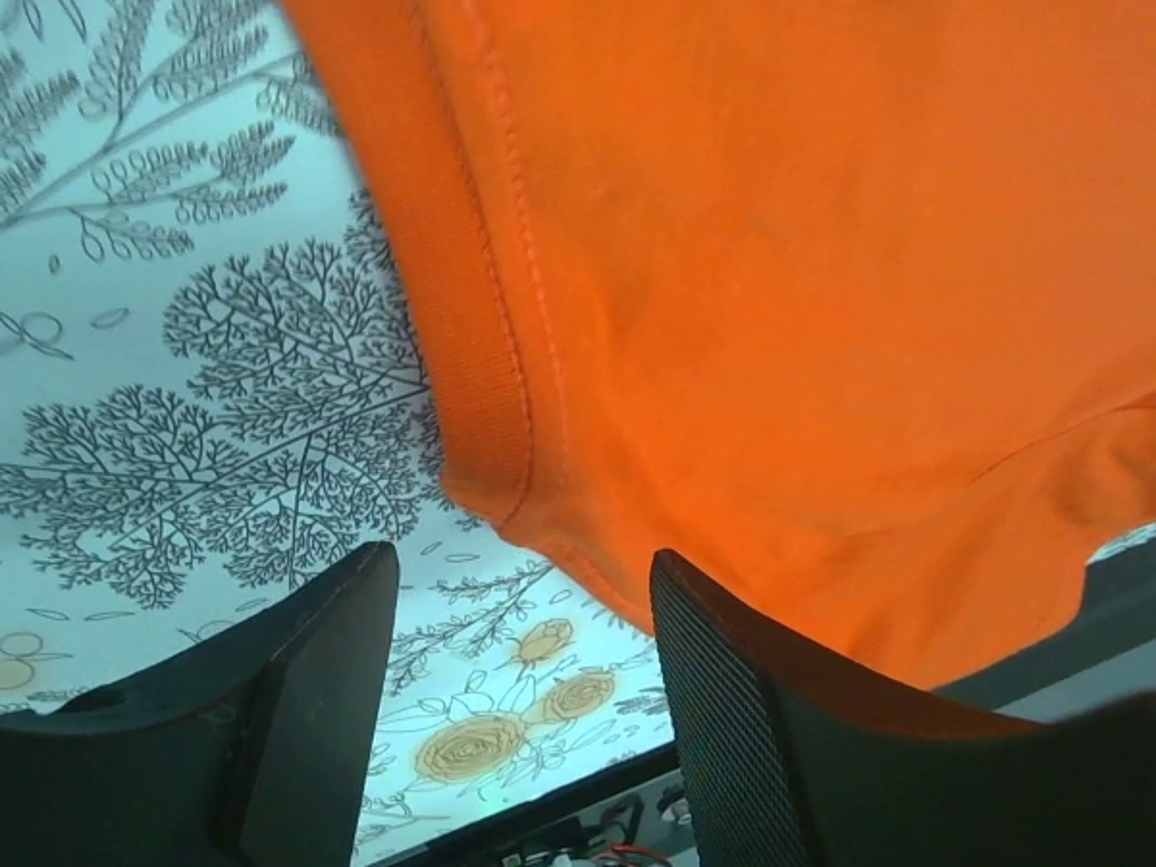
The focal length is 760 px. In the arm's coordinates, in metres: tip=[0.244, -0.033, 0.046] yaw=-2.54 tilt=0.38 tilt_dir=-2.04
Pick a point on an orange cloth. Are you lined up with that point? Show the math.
Orange cloth: pixel (781, 284)
Going straight down, the gripper lands at: (477, 474)
Error right in the image ≈ 0.074 m
Error up in the image ≈ 0.033 m
Image right, in the arm's axes = (cos(yaw), sin(yaw)) = (cos(-2.54), sin(-2.54)) = (-0.824, -0.566)
Image up, in the arm's axes = (-sin(yaw), cos(yaw)) = (0.566, -0.824)
Move = error right × image right + error up × image up = 0.074 × (-0.824, -0.566) + 0.033 × (0.566, -0.824) = (-0.042, -0.069) m
Goal = tip + move = (0.244, -0.033) + (-0.042, -0.069) = (0.202, -0.102) m
Distance to move = √((-0.042)² + (-0.069)²) = 0.081 m
Lined up (within 0.02 m)? 0.081 ≥ 0.02, so no
